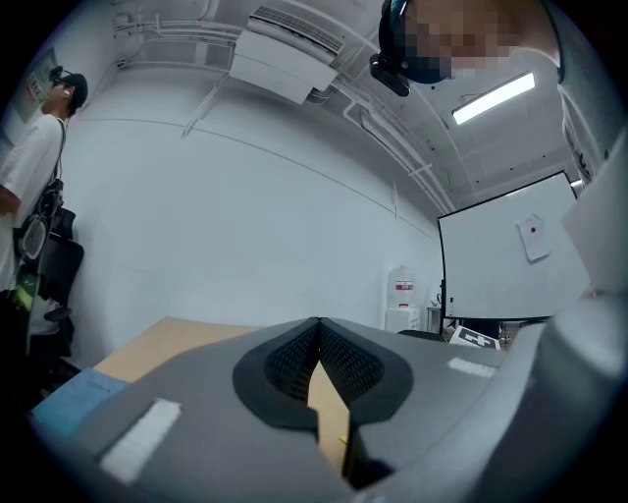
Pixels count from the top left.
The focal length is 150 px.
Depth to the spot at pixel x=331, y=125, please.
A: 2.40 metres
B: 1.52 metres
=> B
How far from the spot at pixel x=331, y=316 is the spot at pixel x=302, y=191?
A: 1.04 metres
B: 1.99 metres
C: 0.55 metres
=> A
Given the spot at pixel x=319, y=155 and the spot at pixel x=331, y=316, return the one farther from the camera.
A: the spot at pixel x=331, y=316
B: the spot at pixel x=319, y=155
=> B
